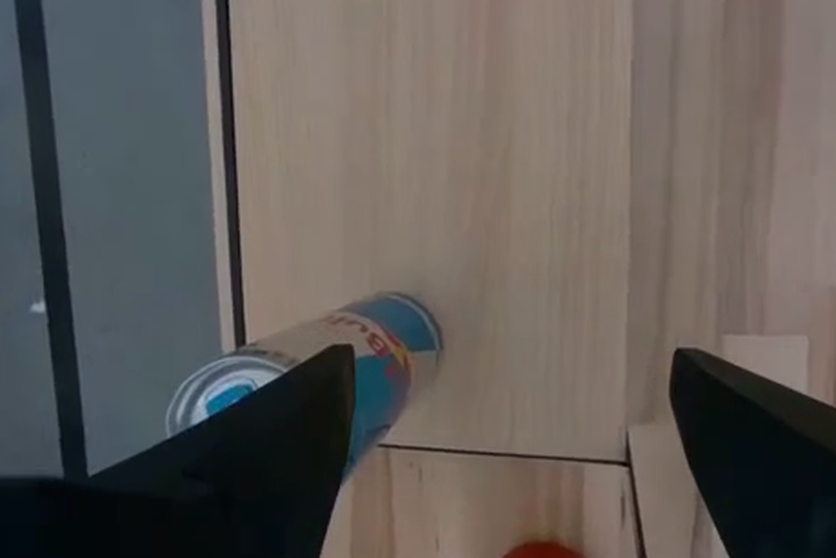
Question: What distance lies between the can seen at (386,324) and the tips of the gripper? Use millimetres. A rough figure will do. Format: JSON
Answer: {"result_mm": 129}

